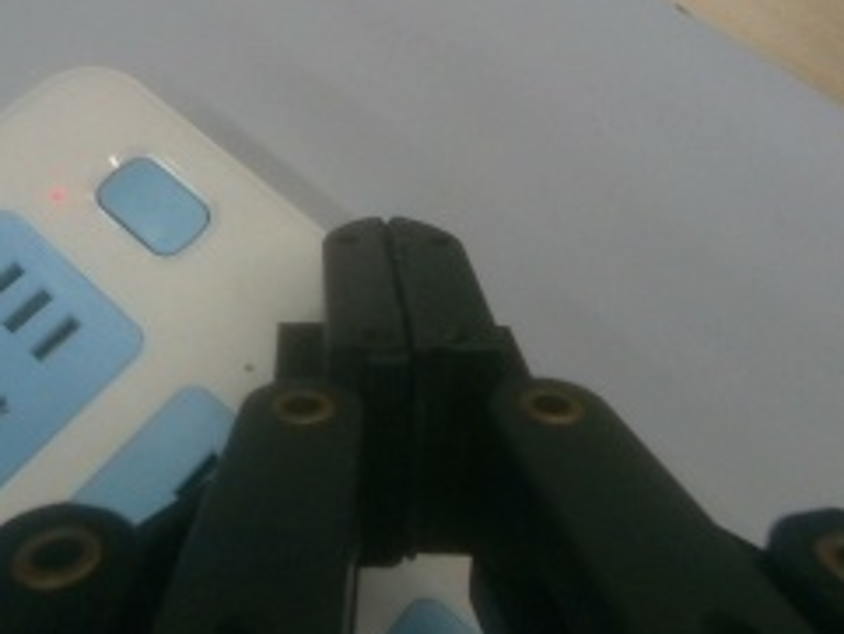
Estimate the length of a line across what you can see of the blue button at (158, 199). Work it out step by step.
Actual size ≈ 1.1 cm
Opposite edges: (129, 229), (178, 180)
Apparent size = √((178 − 129)² + (229 − 180)²) = 69 px
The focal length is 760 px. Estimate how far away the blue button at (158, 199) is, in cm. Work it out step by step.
Depth = focal length × actual size / apparent size = 760 × 1.1 / 69 = 12.1 cm
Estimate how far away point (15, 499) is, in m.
0.101
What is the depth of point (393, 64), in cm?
17.6
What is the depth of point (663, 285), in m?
0.156
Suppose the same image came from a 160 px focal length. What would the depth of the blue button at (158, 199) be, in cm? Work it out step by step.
Depth = focal length × actual size / apparent size = 160 × 1.1 / 69 = 2.6 cm
